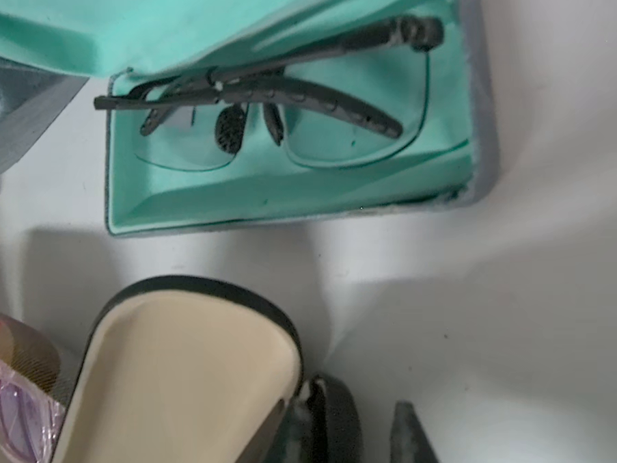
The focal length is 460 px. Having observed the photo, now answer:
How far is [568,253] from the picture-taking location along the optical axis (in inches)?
4.01

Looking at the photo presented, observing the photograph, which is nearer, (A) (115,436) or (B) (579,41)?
(B) (579,41)

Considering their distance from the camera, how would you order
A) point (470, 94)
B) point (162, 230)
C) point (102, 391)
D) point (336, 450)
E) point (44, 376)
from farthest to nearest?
1. point (44, 376)
2. point (162, 230)
3. point (102, 391)
4. point (336, 450)
5. point (470, 94)

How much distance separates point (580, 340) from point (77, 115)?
0.857 ft

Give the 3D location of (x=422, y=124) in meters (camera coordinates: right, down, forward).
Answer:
(0.028, -0.025, 0.108)

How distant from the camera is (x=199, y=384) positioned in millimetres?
135

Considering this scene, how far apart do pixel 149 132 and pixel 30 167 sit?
172mm

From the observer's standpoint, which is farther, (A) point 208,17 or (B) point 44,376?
(B) point 44,376

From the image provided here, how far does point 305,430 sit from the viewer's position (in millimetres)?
93

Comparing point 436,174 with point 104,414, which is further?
point 104,414

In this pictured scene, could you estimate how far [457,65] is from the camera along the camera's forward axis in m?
0.100

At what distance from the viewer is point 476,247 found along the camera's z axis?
116 millimetres

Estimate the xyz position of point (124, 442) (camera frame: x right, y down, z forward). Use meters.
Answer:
(-0.055, 0.058, 0.151)

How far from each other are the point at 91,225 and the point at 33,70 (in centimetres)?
9.1

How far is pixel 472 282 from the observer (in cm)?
11.7

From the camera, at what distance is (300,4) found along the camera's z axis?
0.419 ft

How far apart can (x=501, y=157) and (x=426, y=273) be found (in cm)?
3.5

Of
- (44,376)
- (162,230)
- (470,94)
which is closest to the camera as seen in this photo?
(470,94)

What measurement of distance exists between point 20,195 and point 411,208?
1.013 ft

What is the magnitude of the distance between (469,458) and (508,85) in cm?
8.8

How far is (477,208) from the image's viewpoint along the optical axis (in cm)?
11.5

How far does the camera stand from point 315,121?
13.4 cm

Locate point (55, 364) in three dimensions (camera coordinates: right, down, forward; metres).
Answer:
(-0.106, 0.050, 0.208)
